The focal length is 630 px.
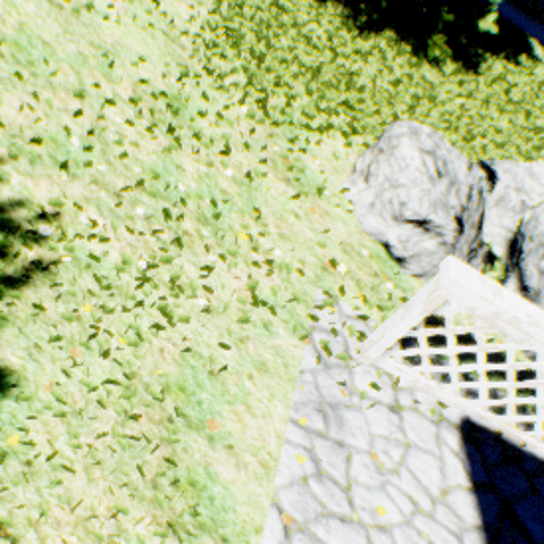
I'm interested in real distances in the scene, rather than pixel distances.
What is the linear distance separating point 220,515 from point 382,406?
6.37ft

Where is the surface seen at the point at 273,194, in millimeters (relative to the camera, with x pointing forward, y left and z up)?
(6483, 23, 720)

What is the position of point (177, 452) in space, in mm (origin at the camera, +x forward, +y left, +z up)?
(3994, 629, -1185)

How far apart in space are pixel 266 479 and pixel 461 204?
4.16 meters

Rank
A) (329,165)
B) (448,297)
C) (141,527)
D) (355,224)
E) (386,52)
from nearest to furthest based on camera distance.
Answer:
(141,527) < (448,297) < (355,224) < (329,165) < (386,52)

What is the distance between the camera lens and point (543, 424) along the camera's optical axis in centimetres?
629

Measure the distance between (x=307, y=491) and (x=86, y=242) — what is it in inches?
97.5

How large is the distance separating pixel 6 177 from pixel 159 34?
3.23 meters

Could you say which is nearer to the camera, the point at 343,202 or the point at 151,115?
the point at 151,115

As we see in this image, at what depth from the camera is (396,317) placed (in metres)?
5.30

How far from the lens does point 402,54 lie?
10384mm

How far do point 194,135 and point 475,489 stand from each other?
4.08 meters

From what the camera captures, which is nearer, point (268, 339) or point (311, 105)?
point (268, 339)

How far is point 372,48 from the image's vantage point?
9997mm

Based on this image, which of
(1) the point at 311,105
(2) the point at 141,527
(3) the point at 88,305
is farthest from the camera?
(1) the point at 311,105

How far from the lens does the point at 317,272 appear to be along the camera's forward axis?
19.8 ft

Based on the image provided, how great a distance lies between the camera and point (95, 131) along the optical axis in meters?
5.71

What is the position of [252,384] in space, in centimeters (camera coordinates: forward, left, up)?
(472, 16, -86)

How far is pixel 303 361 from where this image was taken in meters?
5.17

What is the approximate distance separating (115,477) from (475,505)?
9.90ft

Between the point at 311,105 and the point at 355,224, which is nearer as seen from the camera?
the point at 355,224

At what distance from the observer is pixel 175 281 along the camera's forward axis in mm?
4957

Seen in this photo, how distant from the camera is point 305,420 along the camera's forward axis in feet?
15.5
